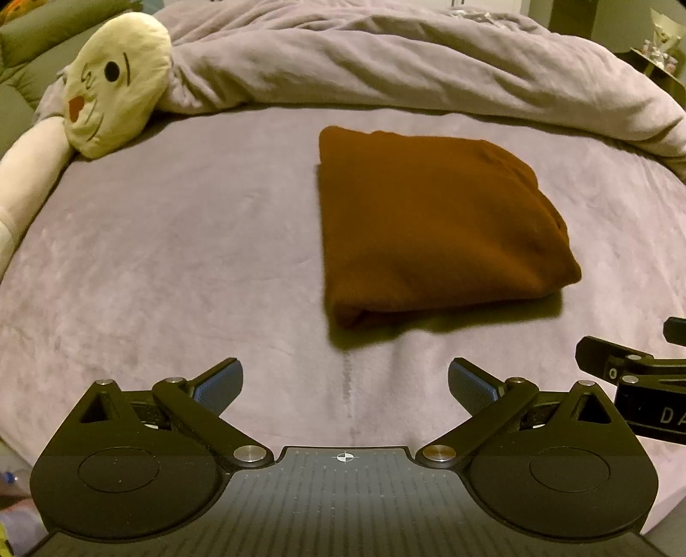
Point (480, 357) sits 9.1 inches from the camera.
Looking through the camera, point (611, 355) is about 4.5 inches away.
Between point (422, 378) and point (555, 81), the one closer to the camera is point (422, 378).
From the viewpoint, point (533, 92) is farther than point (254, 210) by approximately 2.3 inches.
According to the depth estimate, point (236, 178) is 14.9 inches from the camera.
